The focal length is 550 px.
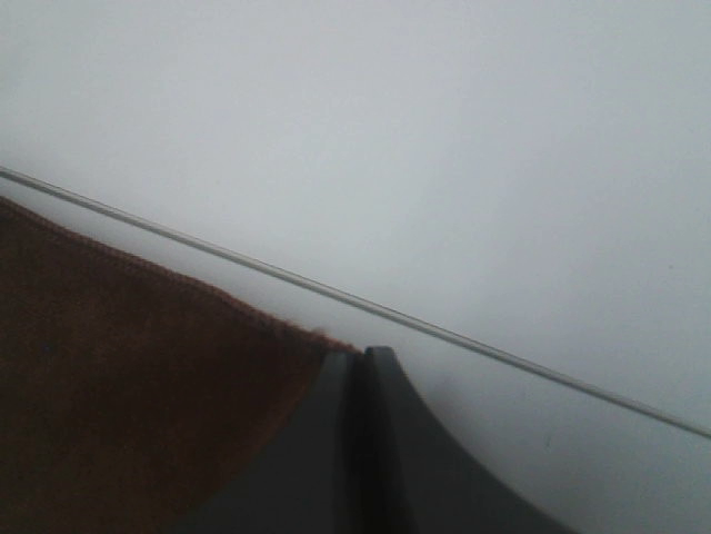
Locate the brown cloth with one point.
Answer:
[134,379]

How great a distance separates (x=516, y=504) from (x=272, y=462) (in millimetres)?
32

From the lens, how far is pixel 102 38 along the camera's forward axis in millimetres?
284

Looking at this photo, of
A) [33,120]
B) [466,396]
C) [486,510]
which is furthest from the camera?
[33,120]

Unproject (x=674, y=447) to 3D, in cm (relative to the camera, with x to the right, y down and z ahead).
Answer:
(10.2, 6.4, 17.9)

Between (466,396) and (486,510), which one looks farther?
(466,396)

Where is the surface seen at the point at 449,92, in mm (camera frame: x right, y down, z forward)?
(44, -72, 259)

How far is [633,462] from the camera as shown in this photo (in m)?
0.18

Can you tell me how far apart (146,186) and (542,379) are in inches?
6.87

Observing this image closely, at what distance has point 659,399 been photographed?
0.19 meters

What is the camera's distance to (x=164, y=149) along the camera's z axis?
246 millimetres

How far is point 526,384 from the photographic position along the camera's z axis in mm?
191

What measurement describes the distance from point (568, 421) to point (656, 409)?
29mm

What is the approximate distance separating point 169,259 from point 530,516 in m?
0.18

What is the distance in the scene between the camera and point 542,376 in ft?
0.63

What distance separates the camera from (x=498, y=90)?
0.26 meters

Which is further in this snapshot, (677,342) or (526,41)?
(526,41)

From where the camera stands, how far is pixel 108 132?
0.827 feet
